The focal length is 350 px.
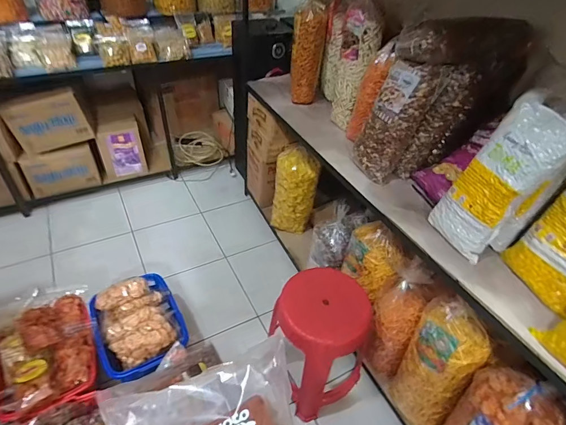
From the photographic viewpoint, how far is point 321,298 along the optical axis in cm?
117.8

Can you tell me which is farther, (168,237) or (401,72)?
(168,237)

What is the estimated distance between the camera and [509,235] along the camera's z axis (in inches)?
39.92

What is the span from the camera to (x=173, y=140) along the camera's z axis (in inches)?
102.85

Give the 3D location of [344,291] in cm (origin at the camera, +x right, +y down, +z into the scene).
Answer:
(20.9, 26.7, 119.5)

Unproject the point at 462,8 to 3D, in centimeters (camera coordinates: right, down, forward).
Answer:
(56.6, -64.3, 111.4)

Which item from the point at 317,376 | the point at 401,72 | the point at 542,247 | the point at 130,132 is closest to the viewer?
the point at 542,247

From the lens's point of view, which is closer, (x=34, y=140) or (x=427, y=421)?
(x=427, y=421)

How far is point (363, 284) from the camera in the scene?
1362 millimetres

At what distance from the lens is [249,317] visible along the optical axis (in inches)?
68.44

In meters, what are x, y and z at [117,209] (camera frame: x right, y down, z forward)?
(-1.061, -0.020, 2.259)

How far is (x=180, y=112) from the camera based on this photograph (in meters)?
2.629

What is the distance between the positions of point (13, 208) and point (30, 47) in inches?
37.85

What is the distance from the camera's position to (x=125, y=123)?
2.311 meters

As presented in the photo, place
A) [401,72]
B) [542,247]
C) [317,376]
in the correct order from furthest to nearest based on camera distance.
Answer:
[317,376]
[401,72]
[542,247]

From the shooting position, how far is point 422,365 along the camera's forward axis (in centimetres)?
113.0

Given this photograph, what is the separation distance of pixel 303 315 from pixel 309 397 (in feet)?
1.202

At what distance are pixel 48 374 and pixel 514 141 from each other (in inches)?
61.14

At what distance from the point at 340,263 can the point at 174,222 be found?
1.217 metres

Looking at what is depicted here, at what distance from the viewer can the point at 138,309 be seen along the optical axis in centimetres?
140.2

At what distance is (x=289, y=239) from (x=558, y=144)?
1394mm

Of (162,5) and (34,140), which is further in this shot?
(162,5)

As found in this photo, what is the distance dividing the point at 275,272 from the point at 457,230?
3.552ft
